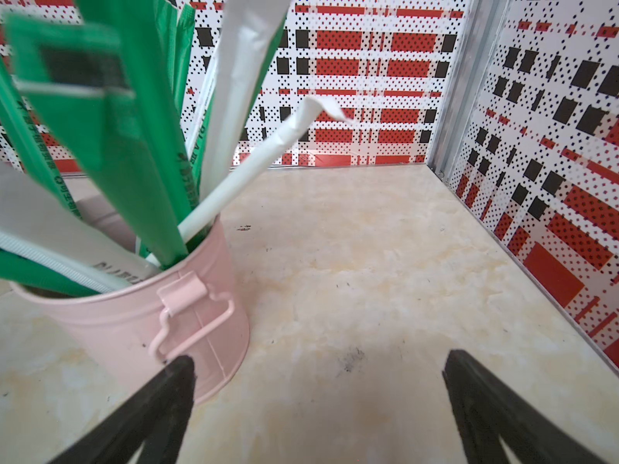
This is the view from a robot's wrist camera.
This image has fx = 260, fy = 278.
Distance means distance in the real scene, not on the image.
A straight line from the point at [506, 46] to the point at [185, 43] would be 405 mm long.
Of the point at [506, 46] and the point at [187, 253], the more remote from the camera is the point at [506, 46].
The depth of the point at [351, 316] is 231 mm.
